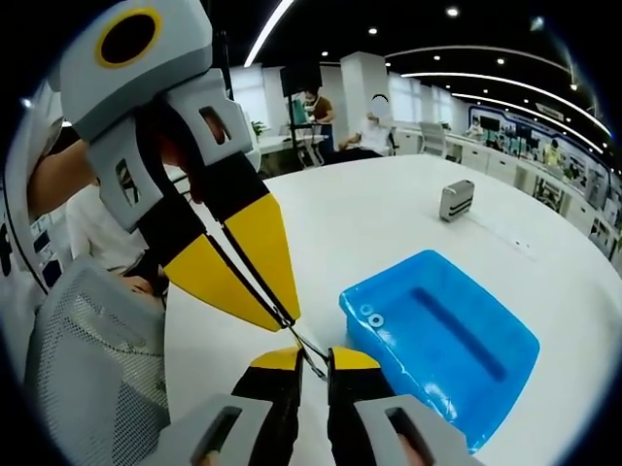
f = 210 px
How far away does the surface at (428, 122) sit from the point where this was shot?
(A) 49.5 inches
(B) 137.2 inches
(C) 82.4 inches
(C) 82.4 inches
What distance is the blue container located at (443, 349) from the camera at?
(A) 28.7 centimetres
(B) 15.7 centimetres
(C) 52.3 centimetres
(B) 15.7 centimetres
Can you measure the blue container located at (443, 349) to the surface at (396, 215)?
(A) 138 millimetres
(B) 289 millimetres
(B) 289 millimetres
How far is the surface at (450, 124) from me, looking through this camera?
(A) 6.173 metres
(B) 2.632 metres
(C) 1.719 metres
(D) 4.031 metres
(D) 4.031 metres
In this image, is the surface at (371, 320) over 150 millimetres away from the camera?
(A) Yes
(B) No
(A) Yes
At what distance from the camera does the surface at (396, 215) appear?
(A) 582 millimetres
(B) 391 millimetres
(B) 391 millimetres
